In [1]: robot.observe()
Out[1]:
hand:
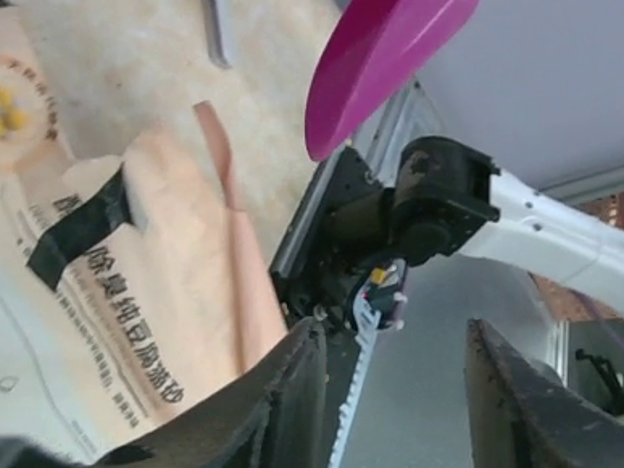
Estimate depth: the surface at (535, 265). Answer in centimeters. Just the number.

50.3

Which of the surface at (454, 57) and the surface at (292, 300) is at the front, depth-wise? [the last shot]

surface at (292, 300)

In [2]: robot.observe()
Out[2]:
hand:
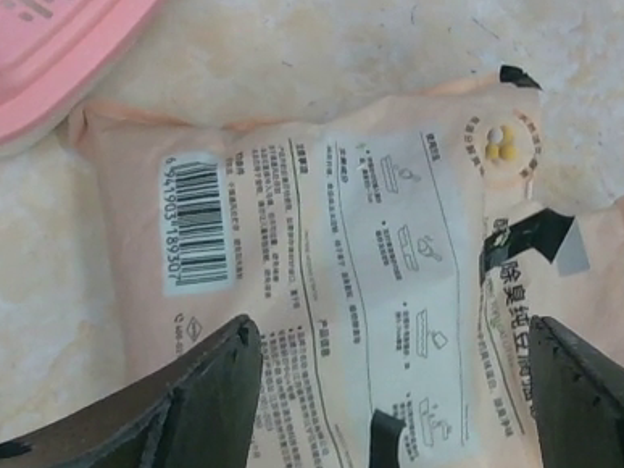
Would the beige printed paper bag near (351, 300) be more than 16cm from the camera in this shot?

Yes.

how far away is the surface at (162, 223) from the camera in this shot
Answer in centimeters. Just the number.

30.9

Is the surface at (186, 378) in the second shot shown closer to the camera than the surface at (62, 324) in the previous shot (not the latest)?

Yes.

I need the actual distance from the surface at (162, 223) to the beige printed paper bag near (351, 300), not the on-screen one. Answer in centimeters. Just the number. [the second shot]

9.7

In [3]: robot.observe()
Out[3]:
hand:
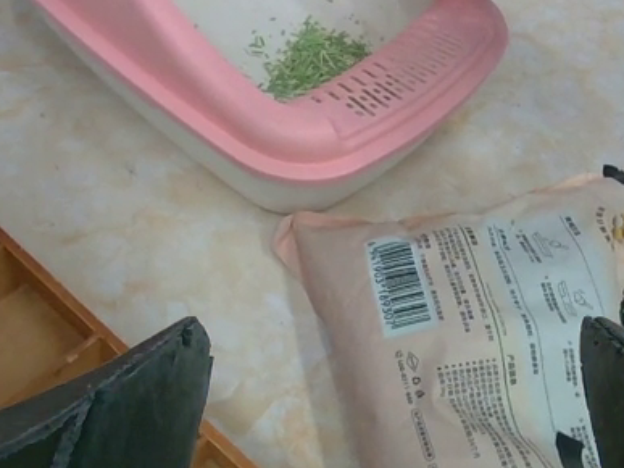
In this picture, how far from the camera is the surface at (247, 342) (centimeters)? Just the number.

41.9

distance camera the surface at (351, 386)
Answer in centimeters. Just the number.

36.7

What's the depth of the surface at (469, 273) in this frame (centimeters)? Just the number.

38.1

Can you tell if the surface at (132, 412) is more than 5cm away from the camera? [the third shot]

Yes.

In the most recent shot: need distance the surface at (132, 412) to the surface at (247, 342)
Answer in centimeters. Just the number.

31.3

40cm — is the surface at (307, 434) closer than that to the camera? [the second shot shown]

Yes.

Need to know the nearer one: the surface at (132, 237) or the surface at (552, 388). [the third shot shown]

surface at (552, 388)

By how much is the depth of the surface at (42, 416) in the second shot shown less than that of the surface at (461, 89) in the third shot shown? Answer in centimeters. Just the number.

12.6

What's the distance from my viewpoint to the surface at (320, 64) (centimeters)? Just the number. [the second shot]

41.6

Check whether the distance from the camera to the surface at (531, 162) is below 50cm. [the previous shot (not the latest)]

Yes.

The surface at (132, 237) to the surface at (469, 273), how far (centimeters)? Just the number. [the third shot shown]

23.4

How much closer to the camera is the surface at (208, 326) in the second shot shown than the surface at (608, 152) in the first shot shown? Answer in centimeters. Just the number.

48.9

